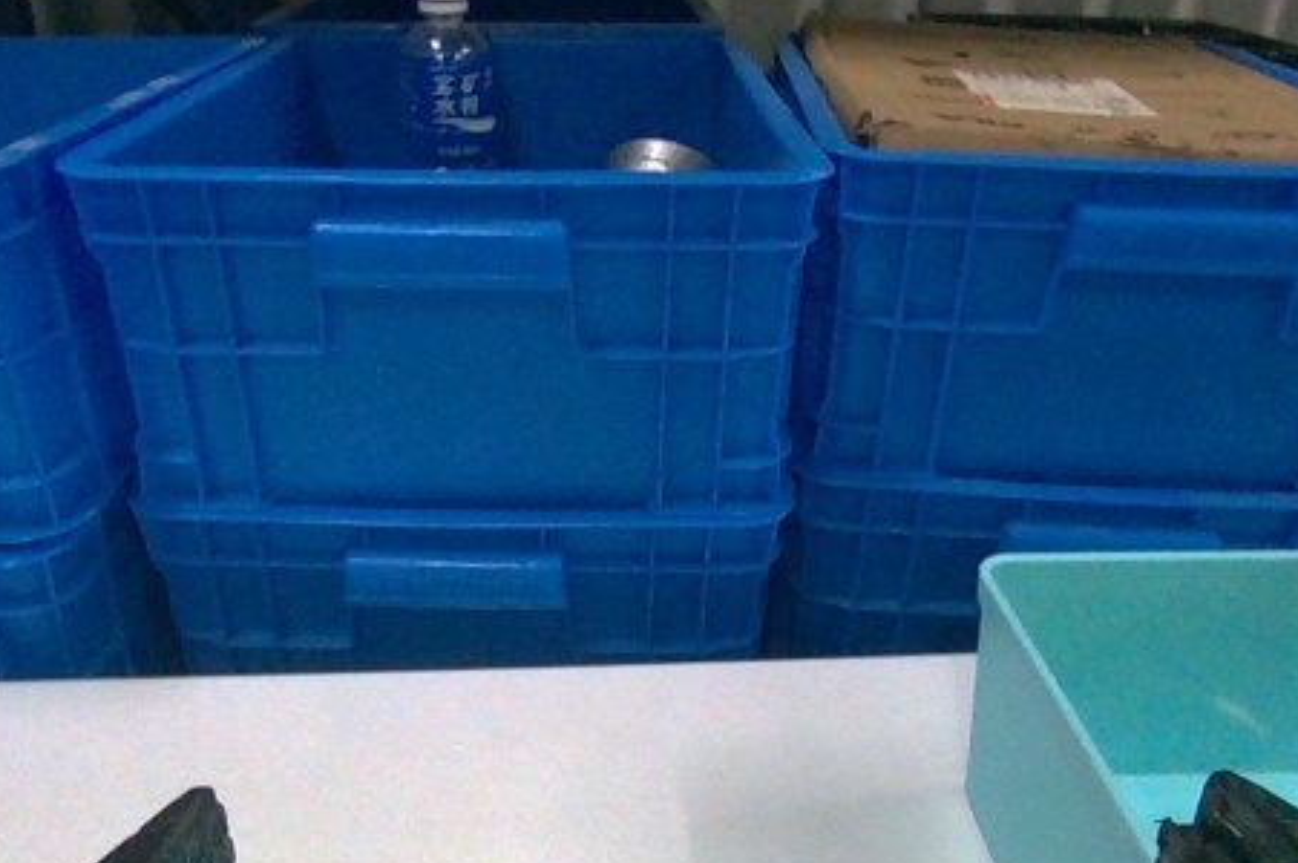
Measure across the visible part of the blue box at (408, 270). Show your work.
Actual span ≈ 28.6 cm
Edge pixels: (107, 270), (798, 270)
Span in pixels = 798 - 107 = 691 px
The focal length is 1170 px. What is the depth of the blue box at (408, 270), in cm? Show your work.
Distance from the camera = focal length · actual span / span in pixels = 1170 · 28.6 / 691 = 48.4 cm
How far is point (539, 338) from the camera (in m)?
0.495
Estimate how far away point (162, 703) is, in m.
0.502
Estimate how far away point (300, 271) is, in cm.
47.9
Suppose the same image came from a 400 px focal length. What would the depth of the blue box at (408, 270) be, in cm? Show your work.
Distance from the camera = focal length · actual span / span in pixels = 400 · 28.6 / 691 = 16.6 cm
